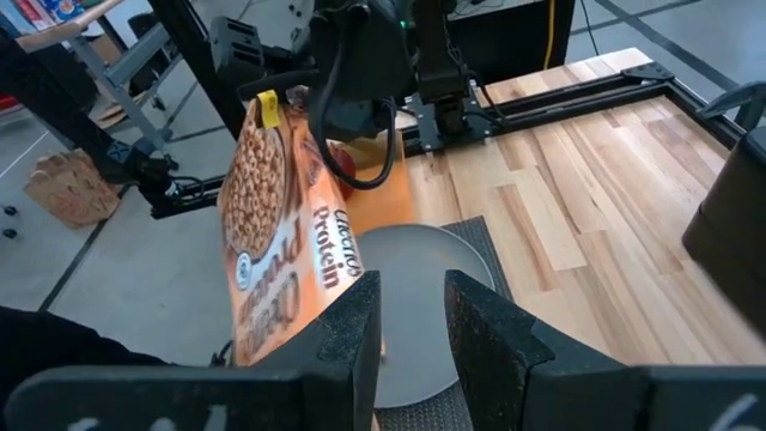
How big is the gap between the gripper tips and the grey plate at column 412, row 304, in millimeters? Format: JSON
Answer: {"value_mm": 417}
